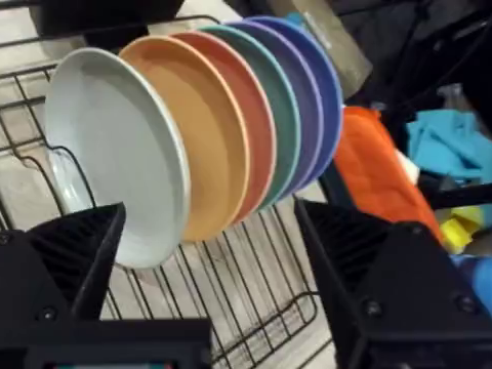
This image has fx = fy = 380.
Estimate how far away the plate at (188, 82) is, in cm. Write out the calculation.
Real size: about 15.8 cm
Opposite edges: (164, 37), (229, 224)
Size in the image = sqrt((229 - 164)^2 + (224 - 37)^2) = 198 px
Distance = focal length * real size / size in the image = 380 * 15.8 / 198 = 30.3 cm
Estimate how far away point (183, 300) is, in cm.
39.8
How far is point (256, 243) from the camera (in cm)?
45.4
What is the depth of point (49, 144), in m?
0.331
